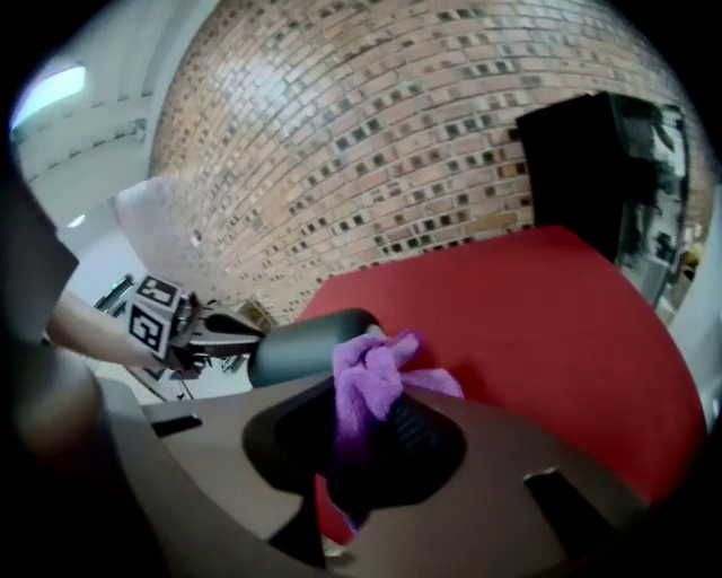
The cloth at column 371, row 378 from the kettle at column 306, row 344, distance? Tell me briefly.
About 10.8 centimetres apart.
Which has more distance from the camera: the kettle at column 306, row 344 or point column 291, row 251? Answer in a sentence.
The farther one is point column 291, row 251.
how far point column 241, row 276 from point column 291, row 251
Tell me briefly.
About 72.2 centimetres.
quick q: the cloth at column 371, row 378 farther from cam than point column 241, row 276?
no
Is it the case that point column 244, row 387 is closer to the camera than point column 388, row 314?
no
In this photo, does point column 489, row 233 lie less than 30 centimetres from the point the shot was taken from?
no
Work out whether point column 239, row 348 or point column 415, row 422 is the more distant one. Answer in a sentence.
Point column 239, row 348 is the farther one.
Judging from the image, how far is point column 388, row 314 from point column 489, row 233? Tell me briefly.
59.5 centimetres
